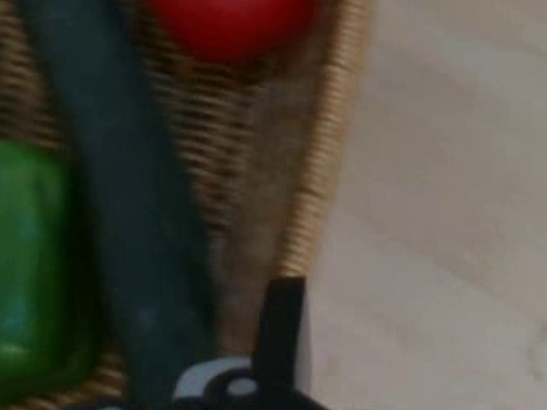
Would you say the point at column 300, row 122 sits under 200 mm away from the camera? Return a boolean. false
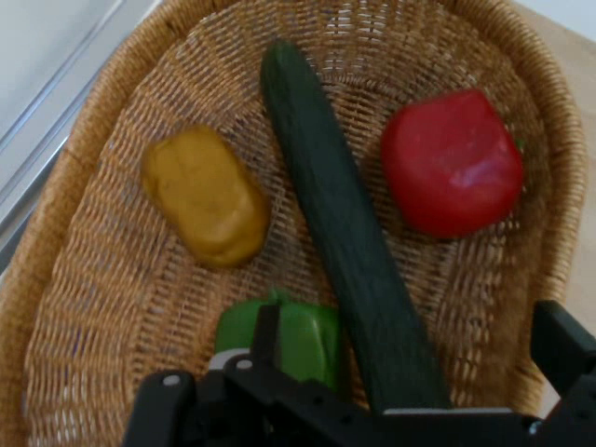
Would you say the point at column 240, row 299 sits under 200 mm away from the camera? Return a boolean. false
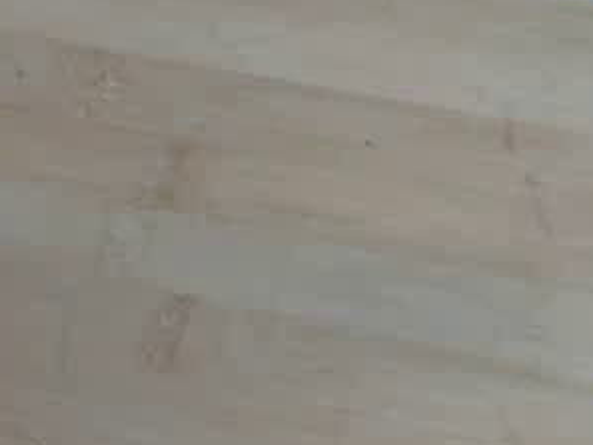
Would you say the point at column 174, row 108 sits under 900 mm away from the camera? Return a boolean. true
